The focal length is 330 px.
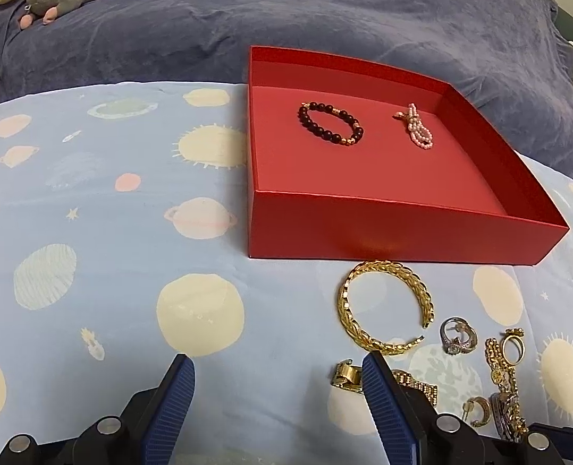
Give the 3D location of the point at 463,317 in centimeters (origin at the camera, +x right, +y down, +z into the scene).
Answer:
(11.1, 5.0, 17.9)

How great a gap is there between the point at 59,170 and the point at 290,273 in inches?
7.97

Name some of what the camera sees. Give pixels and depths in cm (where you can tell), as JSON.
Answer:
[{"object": "red box", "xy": [385, 233], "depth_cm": 17.6}, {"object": "gold cuff", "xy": [385, 306], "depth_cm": 17.7}, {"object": "dark bead bracelet", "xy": [329, 122]}, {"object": "blue blanket", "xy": [304, 0], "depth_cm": 79.9}, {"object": "light blue planet-print cloth", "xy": [64, 293], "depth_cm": 15.1}]

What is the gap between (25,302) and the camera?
0.142 metres

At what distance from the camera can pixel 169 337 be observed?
146mm

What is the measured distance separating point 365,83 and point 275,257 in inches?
10.38

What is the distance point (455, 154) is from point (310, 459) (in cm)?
31.9

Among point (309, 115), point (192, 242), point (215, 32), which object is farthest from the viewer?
point (215, 32)

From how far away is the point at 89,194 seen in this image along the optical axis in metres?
0.202

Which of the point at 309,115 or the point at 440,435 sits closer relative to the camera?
the point at 440,435

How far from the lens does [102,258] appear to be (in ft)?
0.558

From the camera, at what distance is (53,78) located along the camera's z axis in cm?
67.6

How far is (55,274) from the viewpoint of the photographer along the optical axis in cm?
15.8

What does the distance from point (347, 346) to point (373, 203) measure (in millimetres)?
73

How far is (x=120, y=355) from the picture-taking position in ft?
0.444

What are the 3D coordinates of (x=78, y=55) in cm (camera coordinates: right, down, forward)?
(-53.8, -49.6, 65.4)

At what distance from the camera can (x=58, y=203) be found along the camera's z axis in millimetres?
194

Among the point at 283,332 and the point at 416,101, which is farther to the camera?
the point at 416,101
